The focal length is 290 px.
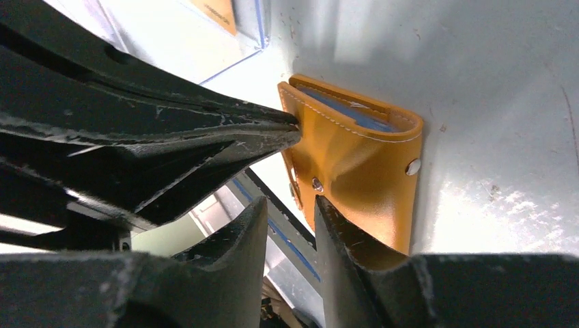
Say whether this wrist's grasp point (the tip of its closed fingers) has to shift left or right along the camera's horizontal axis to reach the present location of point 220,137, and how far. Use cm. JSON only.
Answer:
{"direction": "left", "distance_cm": 2.9}

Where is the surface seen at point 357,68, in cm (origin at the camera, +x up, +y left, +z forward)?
(3.6, -2.5, 11.0)

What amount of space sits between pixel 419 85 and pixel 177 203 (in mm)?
113

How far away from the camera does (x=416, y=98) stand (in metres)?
0.098

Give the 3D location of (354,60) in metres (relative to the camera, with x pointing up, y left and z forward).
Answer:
(0.039, -0.023, 0.109)

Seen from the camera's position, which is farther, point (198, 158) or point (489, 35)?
point (198, 158)

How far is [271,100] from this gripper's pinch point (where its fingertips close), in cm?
6.6

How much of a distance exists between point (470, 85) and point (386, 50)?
0.028m

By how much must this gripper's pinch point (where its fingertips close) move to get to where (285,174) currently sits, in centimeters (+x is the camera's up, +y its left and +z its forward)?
(1.0, 0.5, 8.7)

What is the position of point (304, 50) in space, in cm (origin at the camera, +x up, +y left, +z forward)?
(5.0, -0.6, 12.8)

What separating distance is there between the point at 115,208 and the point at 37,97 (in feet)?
0.163

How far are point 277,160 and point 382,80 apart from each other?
138 mm

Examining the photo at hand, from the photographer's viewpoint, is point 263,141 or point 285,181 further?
point 285,181

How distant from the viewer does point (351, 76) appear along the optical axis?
0.116 meters

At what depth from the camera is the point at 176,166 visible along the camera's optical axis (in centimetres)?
12.0

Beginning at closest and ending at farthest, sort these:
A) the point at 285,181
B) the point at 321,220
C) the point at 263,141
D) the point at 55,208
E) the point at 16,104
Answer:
the point at 16,104 < the point at 55,208 < the point at 321,220 < the point at 263,141 < the point at 285,181

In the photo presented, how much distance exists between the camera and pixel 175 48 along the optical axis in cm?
26.8

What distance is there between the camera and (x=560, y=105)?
6.8 cm

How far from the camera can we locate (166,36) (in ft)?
0.886

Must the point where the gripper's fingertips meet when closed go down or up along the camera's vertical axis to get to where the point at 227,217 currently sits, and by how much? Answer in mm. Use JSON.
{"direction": "down", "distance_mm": 102}

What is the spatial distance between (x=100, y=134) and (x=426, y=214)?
0.411 feet

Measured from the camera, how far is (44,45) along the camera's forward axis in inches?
3.07

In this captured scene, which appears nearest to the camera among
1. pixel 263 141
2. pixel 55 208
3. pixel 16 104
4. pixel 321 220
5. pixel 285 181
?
pixel 16 104

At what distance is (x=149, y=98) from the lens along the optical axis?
100 mm

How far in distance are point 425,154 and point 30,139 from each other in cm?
12.3

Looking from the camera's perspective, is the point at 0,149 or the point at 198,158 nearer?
the point at 0,149

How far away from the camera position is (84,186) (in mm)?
94
